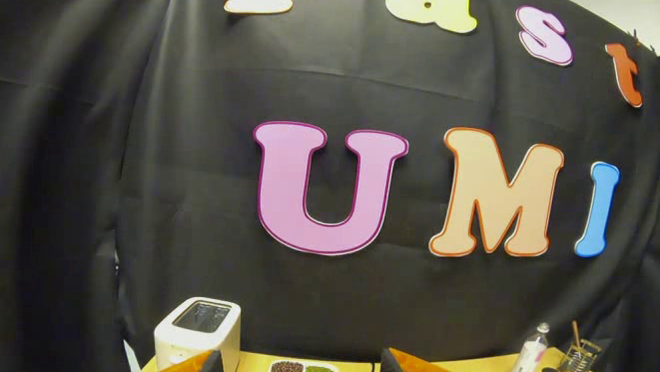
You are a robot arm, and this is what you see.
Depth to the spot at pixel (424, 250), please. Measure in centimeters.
The camera is 64.9 centimeters from the spot at pixel (424, 250).
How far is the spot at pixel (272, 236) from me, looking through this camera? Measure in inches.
The depth is 26.1 inches.
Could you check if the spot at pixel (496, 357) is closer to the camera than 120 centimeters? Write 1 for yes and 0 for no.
1
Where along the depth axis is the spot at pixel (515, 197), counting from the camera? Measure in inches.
It's roughly 25.1 inches from the lens.
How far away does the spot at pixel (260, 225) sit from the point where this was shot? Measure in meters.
Depth: 0.664 meters.
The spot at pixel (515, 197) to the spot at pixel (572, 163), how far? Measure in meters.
The distance is about 0.218 meters.
